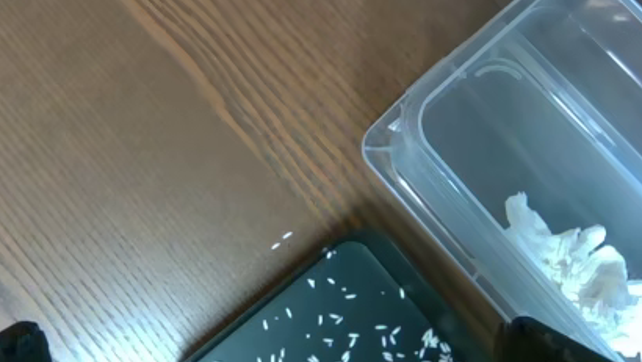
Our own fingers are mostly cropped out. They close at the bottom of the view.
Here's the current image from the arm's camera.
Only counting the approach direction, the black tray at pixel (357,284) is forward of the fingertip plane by 19.5 centimetres.
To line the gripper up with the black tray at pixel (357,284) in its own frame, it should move 5.9 centimetres to the right and 14.4 centimetres down.
